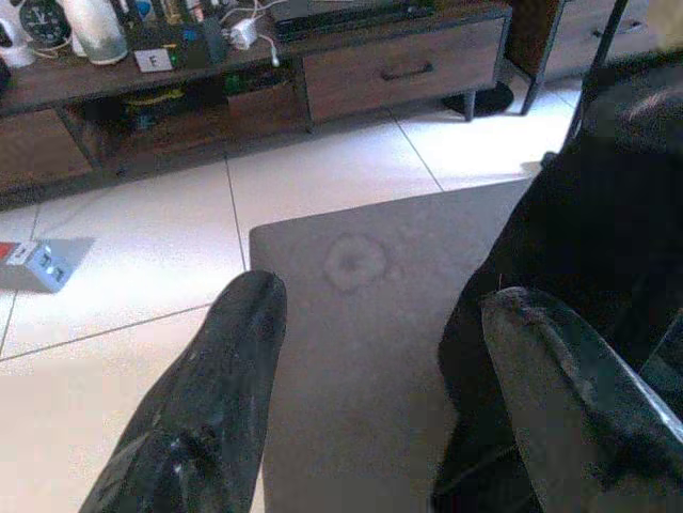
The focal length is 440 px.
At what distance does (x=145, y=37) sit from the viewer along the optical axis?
98.9 centimetres

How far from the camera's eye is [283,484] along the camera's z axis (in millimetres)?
439

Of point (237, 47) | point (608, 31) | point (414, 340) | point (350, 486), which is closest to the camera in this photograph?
point (350, 486)

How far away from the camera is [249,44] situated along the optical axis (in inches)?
42.17

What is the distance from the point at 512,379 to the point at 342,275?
1.616 feet

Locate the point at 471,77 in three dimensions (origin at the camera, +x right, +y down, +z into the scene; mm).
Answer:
(377, -512, 1224)

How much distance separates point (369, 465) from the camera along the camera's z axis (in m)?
0.433

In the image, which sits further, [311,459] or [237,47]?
[237,47]

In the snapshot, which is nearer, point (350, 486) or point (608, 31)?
point (350, 486)

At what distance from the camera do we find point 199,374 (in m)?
0.064

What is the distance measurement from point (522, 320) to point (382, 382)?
1.368 feet

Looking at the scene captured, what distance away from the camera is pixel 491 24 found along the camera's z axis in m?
1.117

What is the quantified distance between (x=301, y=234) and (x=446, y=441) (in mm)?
347

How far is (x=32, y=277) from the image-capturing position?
104.6 centimetres

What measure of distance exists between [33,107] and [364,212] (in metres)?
0.861

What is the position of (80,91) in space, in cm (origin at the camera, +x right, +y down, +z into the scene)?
(-61.3, -38.9, 101.2)

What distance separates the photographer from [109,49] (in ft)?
3.431

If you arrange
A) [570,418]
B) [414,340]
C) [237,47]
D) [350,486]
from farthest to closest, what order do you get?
1. [237,47]
2. [414,340]
3. [350,486]
4. [570,418]

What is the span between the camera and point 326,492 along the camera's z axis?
1.398 ft

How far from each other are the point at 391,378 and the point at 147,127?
1099 millimetres

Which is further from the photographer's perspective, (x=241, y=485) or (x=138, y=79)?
(x=138, y=79)

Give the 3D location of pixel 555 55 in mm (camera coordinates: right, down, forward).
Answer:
(623, -579, 1224)
